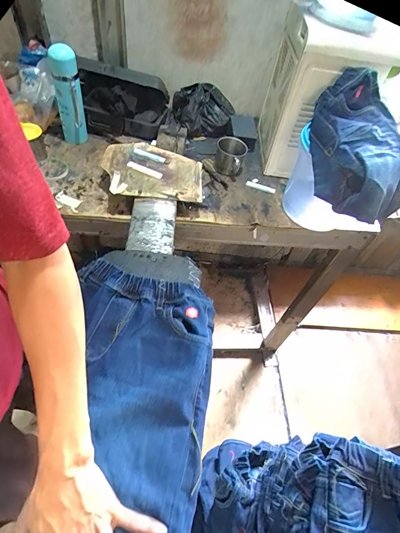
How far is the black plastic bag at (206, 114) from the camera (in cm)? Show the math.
Edge pixels: (171, 110), (234, 110)
Real size ≈ 18.9 cm
Size in pixels = 234 - 171 = 63 px
Focal length ≈ 320 px
Distance = focal length × real size / size in pixels = 320 × 18.9 / 63 = 96.0 cm
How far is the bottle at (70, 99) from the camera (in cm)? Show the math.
Edge pixels: (58, 42), (78, 144)
Real size ≈ 26.2 cm
Size in pixels = √((78 - 58)² + (144 - 42)²) = 104 px
Distance = focal length × real size / size in pixels = 320 × 26.2 / 104 = 80.6 cm
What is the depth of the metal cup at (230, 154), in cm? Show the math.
Edge pixels: (230, 136), (230, 177)
Real size ≈ 11.0 cm
Size in pixels = 177 - 136 = 41 px
Distance = focal length × real size / size in pixels = 320 × 11.0 / 41 = 85.9 cm
